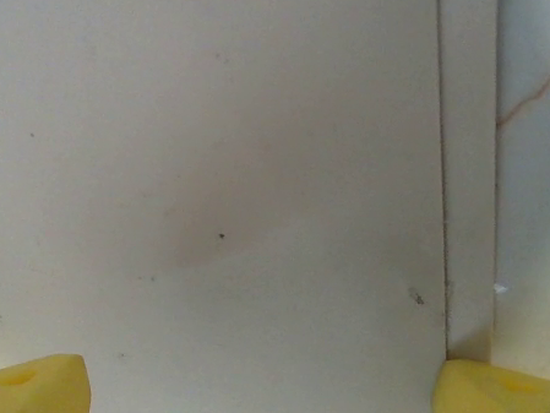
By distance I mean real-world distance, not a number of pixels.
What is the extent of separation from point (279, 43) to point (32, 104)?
5.8 centimetres

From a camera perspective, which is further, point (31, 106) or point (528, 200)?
point (31, 106)

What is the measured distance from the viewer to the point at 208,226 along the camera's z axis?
0.318ft

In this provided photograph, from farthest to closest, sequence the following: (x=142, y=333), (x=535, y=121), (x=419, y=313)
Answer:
1. (x=142, y=333)
2. (x=419, y=313)
3. (x=535, y=121)

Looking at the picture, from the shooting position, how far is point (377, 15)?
0.068 m

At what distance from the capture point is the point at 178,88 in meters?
0.085

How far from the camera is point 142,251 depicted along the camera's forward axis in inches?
4.23

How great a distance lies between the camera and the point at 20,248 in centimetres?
12.4

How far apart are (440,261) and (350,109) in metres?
0.030

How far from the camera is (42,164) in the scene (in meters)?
0.107

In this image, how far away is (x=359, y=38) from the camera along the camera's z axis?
0.231 feet

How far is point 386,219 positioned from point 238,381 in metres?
0.059

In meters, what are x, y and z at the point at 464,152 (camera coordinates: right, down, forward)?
(0.028, -0.008, 0.072)

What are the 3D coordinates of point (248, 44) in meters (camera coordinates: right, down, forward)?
(-0.004, -0.026, 0.077)

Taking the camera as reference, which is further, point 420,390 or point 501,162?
point 420,390

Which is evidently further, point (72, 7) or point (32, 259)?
point (32, 259)

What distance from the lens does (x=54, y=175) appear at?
10.7cm

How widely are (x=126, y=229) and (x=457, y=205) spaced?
0.069 metres

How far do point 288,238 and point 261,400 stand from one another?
0.047m

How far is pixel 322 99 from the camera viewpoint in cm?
7.7

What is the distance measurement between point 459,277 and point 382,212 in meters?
0.017

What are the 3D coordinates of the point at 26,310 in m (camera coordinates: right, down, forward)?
(-0.072, 0.030, 0.136)

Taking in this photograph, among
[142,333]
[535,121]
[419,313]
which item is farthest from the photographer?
[142,333]
